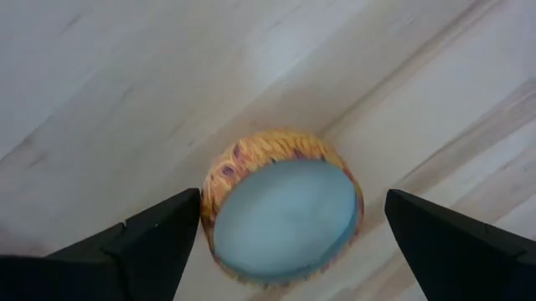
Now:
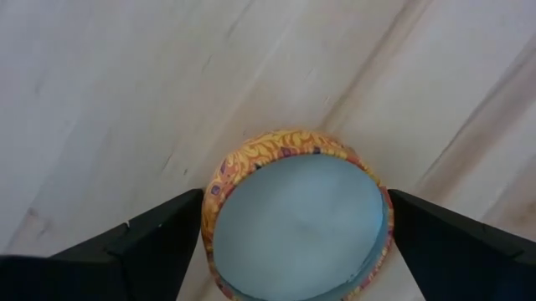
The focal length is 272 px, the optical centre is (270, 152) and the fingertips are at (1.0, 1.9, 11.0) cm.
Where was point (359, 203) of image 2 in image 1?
[336, 204]
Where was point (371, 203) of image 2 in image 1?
[345, 205]
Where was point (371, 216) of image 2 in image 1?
[341, 216]
